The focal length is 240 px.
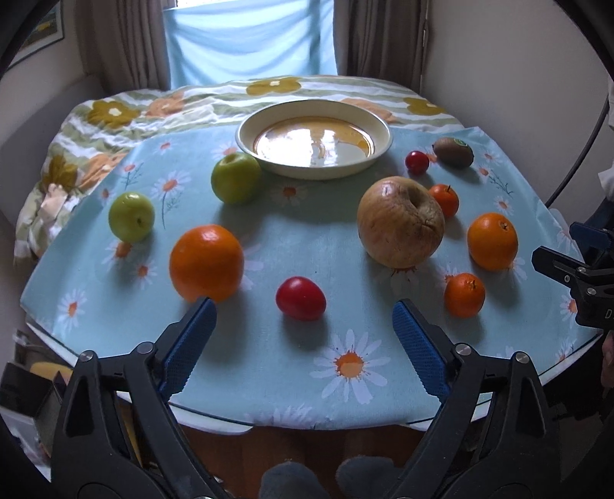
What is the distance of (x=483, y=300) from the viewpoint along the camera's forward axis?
5.52 inches

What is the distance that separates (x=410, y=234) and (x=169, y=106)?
126.9cm

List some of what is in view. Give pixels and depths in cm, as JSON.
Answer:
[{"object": "empty dish", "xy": [314, 139], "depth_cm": 30.8}, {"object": "daisy-print cloth", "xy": [307, 238], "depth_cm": 21.2}]

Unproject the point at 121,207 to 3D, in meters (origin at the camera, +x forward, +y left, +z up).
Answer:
(0.179, 0.179, 0.027)

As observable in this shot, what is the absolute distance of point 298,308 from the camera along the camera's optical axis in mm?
152

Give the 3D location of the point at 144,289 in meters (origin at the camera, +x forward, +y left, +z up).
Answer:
(0.178, 0.149, -0.050)

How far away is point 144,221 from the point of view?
198mm

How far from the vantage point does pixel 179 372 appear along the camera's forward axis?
67mm

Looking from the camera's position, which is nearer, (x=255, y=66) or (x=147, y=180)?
(x=147, y=180)

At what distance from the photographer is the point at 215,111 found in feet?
2.72

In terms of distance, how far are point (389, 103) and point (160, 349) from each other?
3.578ft

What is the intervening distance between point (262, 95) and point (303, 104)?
72.0cm

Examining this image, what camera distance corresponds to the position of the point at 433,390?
0.206 feet

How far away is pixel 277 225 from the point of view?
0.22 meters

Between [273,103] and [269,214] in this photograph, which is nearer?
[269,214]

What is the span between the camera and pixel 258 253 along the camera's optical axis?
0.666 feet

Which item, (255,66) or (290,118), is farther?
(255,66)

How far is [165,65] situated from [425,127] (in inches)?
62.18
